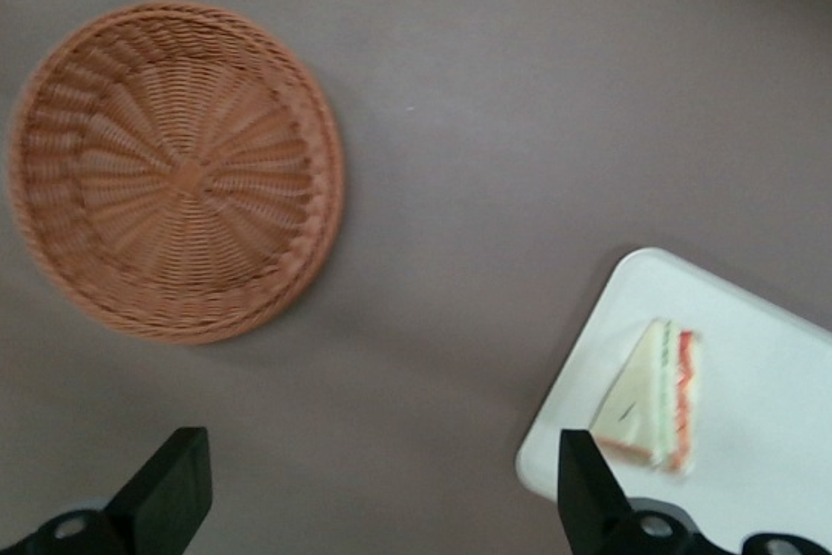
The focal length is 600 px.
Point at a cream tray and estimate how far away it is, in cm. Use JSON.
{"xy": [797, 439], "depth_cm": 59.2}
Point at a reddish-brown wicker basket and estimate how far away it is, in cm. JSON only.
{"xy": [176, 172], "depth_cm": 55.6}
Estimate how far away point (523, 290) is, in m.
0.576
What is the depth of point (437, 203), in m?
0.566
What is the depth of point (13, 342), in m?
0.577
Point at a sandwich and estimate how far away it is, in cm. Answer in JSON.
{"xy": [655, 393], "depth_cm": 58.5}
